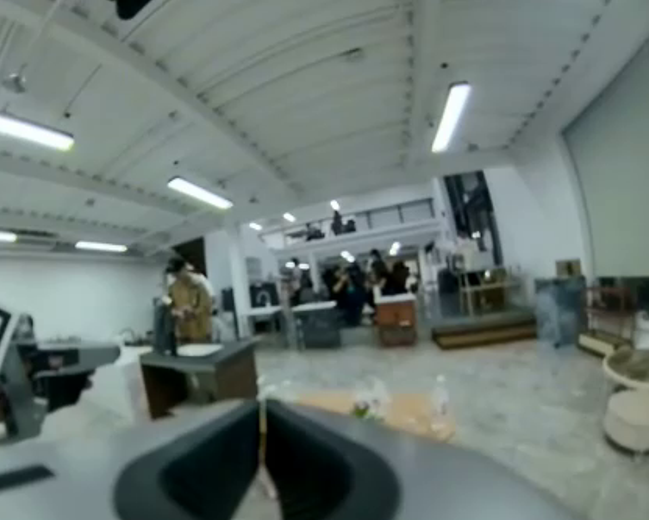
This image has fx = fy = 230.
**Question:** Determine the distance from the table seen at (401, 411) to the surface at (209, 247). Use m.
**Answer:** 5.04

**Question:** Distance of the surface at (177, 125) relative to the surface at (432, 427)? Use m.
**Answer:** 3.01

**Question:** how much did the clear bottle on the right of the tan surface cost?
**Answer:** can't tell from the photo

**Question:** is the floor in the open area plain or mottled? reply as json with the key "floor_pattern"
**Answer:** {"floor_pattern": "mottled"}

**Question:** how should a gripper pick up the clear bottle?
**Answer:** gently, around its sides, keeping it upright

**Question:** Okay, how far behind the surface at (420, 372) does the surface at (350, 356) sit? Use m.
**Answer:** 0.89

